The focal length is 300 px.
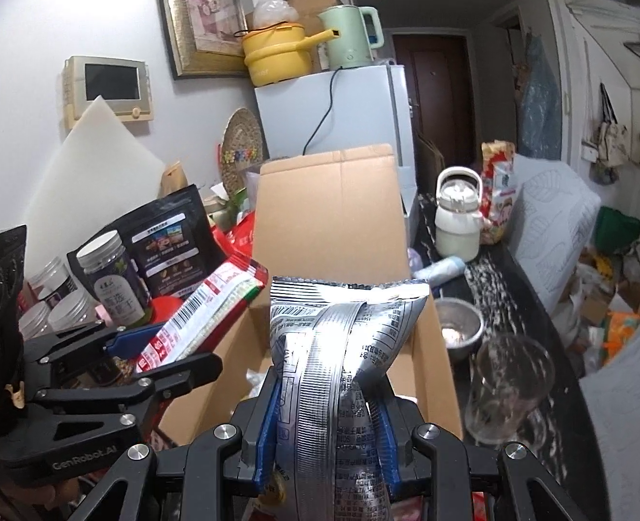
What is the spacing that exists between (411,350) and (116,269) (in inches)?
15.58

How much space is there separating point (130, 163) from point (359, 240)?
0.47 m

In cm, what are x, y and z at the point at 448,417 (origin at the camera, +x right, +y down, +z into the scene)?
(10.5, 12.5, 20.1)

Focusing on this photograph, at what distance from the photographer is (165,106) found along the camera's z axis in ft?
1.98

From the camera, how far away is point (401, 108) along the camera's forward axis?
869 mm

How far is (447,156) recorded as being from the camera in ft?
11.25

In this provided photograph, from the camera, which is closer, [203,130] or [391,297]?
[391,297]

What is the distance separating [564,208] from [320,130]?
2.518 feet

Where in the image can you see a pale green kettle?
[350,36]

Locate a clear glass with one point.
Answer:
(509, 389)

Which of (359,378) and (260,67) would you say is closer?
(359,378)

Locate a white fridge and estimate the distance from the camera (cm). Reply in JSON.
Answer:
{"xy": [343, 111], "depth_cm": 90.1}

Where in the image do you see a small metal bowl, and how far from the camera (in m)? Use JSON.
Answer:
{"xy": [458, 329], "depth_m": 0.403}

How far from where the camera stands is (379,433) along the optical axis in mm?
74

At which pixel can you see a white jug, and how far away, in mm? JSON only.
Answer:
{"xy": [457, 222], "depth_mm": 529}

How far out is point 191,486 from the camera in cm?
4.8

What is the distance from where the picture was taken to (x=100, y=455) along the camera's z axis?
0.245 feet

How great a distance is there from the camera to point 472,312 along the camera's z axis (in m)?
0.38

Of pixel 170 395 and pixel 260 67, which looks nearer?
pixel 170 395

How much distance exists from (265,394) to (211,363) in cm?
7.8

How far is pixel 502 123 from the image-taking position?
2.44 metres

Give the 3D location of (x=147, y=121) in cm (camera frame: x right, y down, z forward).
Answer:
(-39.5, -33.4, 55.2)

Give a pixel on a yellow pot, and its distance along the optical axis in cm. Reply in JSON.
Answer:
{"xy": [275, 56], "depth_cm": 79.6}
